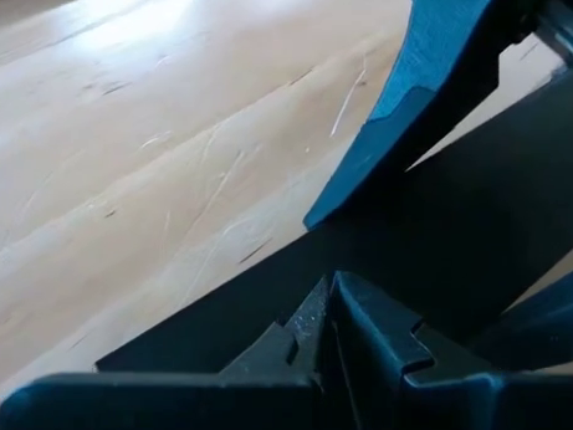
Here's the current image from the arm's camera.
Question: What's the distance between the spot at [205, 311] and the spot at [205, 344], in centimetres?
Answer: 1.0 cm

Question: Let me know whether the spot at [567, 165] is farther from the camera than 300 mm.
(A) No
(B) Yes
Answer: A

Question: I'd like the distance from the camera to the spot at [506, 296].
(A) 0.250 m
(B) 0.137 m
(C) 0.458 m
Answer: B

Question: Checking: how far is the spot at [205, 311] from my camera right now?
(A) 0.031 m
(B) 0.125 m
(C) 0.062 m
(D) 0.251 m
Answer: B

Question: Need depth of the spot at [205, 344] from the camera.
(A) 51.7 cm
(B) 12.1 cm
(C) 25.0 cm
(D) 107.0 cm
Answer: B

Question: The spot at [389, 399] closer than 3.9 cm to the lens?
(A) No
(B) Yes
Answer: A

